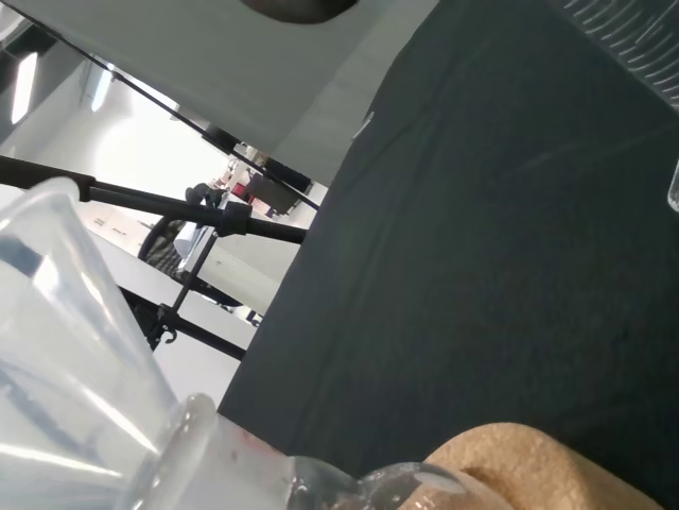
estimated depth of the spot at 239,106 (centimeters) = 211
direct distance the spot at 568,258–the spot at 174,75 (centimeters) = 203
range to the spot at 378,264 (centimeters) = 40
depth to the spot at 174,75 (centimeters) = 207
the spot at 501,50 z-depth (centimeters) = 43
further back: the spot at 427,135 or the spot at 67,96 = spot at 67,96
the spot at 568,258 depth value (centimeters) = 21
